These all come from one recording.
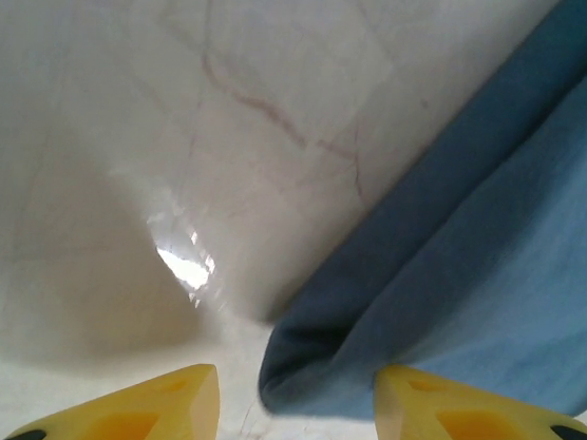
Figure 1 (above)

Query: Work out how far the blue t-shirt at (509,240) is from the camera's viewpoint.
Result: About 3.6 in
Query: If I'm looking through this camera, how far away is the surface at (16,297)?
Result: About 2.9 in
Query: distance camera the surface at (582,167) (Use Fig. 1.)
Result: About 3.7 in
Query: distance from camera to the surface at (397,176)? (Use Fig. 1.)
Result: About 3.7 in
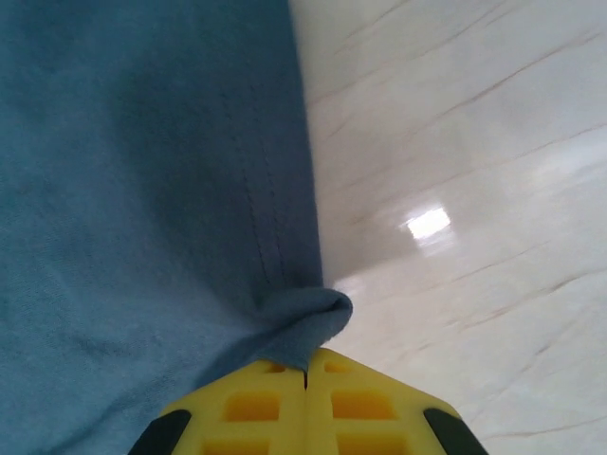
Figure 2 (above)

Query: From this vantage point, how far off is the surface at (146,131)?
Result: About 3.5 in
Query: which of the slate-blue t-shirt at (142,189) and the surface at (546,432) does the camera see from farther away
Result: The surface at (546,432)
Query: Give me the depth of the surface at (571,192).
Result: About 3.9 in
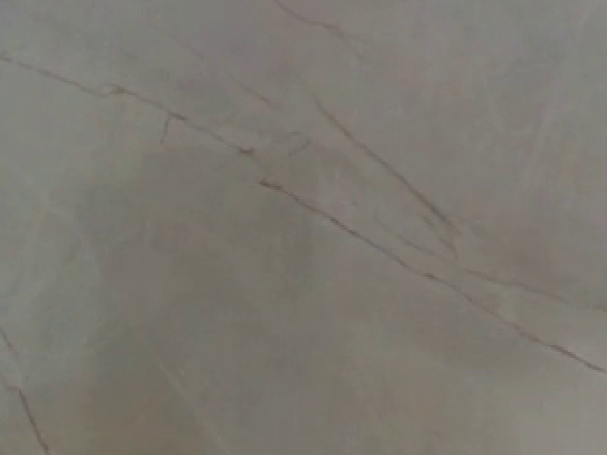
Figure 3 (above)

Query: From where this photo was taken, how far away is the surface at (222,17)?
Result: About 4.1 in
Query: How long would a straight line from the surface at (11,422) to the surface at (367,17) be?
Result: About 2.7 in
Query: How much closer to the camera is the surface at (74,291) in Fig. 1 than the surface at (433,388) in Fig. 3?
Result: 1.2 in
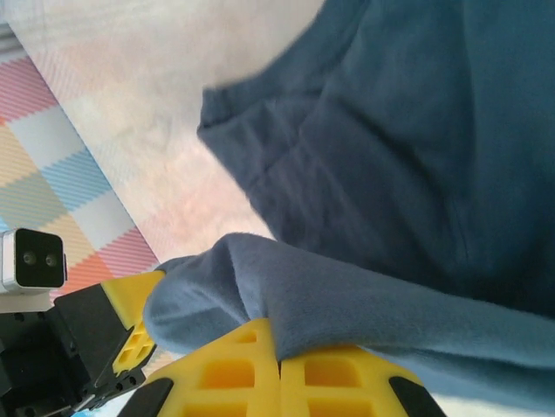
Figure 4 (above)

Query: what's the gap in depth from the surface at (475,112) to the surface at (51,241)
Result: About 4.1 in
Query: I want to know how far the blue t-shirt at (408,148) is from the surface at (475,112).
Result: About 1.5 in
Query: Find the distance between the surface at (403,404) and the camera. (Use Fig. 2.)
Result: About 2.5 in
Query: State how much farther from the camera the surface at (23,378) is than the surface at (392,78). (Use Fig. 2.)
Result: About 1.4 in
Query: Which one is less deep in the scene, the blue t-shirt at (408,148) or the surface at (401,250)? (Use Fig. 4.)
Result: The blue t-shirt at (408,148)
